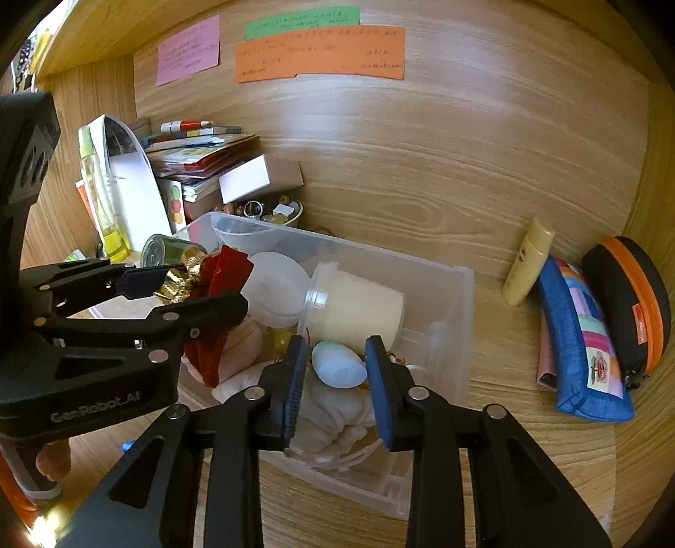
**Could you estimate how far the pale blue egg at (339, 365) is from the camera?**
10.5 cm

**Between the cream cup at (358, 311) and the yellow tube at (528, 261), what's closest to the camera?**
the cream cup

**So how far away from us is the bin at (379, 252) in this picture?**
19.1 cm

**The spot at (463, 433) and the spot at (237, 281): which one is nearer to the camera?**
the spot at (463, 433)

